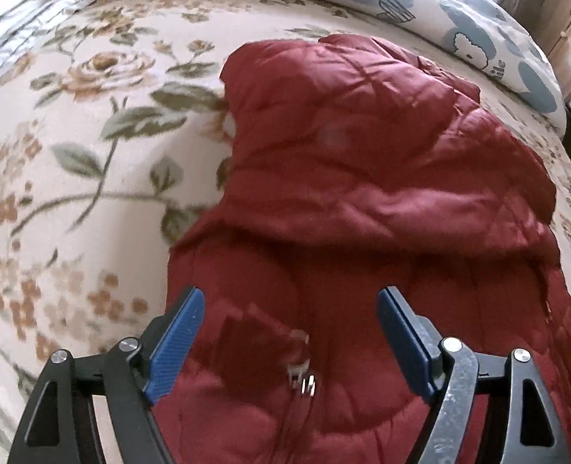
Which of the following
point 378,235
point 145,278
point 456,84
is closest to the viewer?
point 378,235

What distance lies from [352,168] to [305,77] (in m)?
0.069

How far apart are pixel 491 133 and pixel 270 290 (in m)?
0.230

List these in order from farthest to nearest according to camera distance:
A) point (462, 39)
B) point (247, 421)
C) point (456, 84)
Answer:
1. point (462, 39)
2. point (456, 84)
3. point (247, 421)

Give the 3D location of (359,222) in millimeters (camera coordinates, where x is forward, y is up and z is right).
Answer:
(148, 5, 42)

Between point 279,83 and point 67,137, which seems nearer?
point 279,83

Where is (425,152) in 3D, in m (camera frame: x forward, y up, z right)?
(0.171, 0.057, 0.101)

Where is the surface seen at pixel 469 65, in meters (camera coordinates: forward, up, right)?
(0.549, 0.489, 0.553)

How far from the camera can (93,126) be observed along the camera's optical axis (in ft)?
0.688

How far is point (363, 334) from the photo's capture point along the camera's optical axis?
149mm

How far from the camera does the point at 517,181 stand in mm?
190

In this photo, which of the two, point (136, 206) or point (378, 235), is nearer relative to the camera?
point (378, 235)

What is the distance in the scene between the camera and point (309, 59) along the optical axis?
0.165m

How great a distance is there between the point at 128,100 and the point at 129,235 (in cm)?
16.2

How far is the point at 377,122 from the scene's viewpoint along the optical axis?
163mm

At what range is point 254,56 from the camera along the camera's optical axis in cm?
18.2

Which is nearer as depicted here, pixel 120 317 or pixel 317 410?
pixel 317 410

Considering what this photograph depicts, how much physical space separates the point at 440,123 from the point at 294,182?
0.420 ft

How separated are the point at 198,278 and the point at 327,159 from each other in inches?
4.15

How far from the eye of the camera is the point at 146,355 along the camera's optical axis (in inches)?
2.71

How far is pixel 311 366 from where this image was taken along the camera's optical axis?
13.8 centimetres

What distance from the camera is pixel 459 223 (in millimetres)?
155

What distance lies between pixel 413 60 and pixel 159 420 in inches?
17.92
